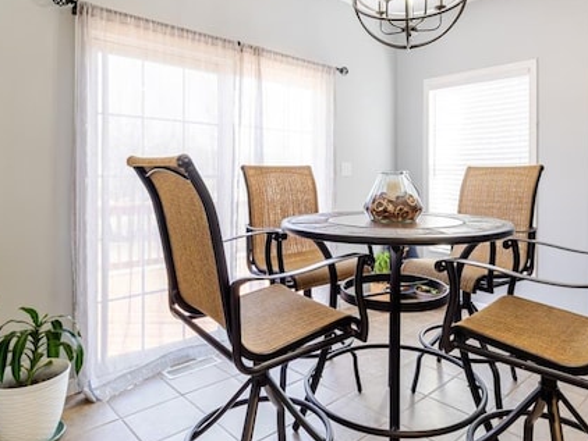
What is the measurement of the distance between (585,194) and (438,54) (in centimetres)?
174

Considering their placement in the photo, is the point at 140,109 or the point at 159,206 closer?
the point at 159,206

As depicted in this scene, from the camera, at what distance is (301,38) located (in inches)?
125

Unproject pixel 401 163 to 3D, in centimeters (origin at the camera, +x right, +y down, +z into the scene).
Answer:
(108, -57, 404)

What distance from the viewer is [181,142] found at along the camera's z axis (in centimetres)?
255

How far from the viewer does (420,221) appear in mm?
1755

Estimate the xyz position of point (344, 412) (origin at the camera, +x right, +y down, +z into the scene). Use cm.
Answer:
(26, 92, 211)

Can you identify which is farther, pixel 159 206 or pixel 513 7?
pixel 513 7

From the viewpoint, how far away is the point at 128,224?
7.94ft

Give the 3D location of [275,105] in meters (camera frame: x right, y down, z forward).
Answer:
(-0.13, -0.85, 3.00)

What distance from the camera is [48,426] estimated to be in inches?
76.7

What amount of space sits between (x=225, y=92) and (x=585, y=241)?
274 cm

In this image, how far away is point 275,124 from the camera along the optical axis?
3.02 metres

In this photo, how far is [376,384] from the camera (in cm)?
235

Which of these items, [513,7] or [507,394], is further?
[513,7]

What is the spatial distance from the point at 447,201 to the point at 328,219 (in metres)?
2.25

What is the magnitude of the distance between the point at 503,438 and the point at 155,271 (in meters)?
1.95

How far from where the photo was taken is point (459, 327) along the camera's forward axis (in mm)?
1402

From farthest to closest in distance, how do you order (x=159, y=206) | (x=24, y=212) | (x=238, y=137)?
(x=238, y=137) → (x=24, y=212) → (x=159, y=206)

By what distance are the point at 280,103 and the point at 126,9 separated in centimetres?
114

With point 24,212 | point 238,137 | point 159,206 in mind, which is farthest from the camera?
point 238,137

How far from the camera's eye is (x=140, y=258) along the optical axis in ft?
8.13

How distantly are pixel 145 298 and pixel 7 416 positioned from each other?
792 millimetres
